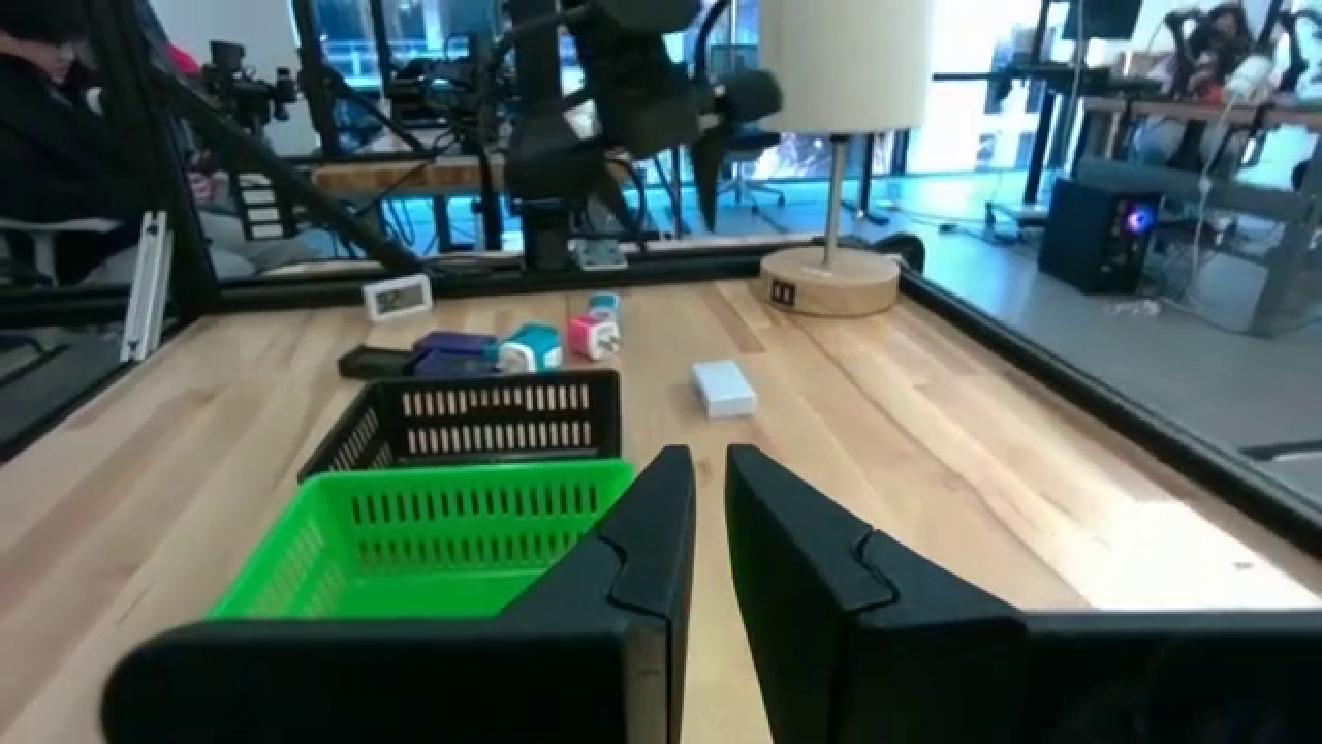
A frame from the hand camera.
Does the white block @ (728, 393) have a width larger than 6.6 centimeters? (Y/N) N
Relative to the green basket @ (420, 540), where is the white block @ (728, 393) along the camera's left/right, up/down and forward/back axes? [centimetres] Right by 16.5 centimeters, then up by 6.6 centimeters, then forward by 15.2 centimeters
